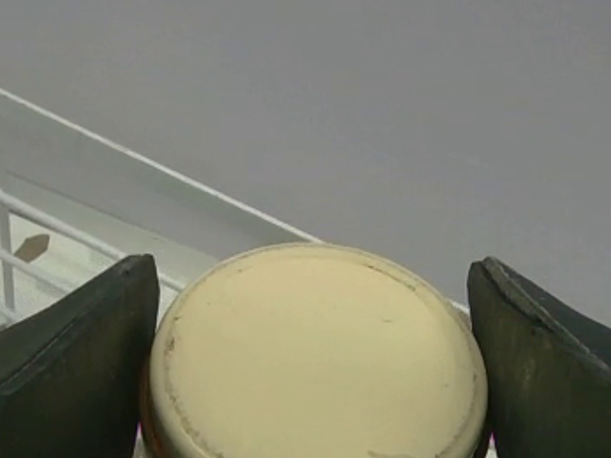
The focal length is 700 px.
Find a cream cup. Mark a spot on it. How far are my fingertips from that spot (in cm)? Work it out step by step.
Where the fingertips would meet: at (312, 275), depth ≈ 14.9 cm
Cream cup: at (314, 411), depth ≈ 10.4 cm
Forward = object depth - fingertip depth = 10.4 - 14.9 = -4.5 cm
Right of the fingertips ≈ 0.1 cm
Down from the fingertips ≈ 1.5 cm
Distance = √(forward² + right² + down²) = √((-4.5)² + 0.1² + 1.5²) = 4.7 cm
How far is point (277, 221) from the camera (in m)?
0.321
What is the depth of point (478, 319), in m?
0.140
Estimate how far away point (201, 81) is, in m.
0.293
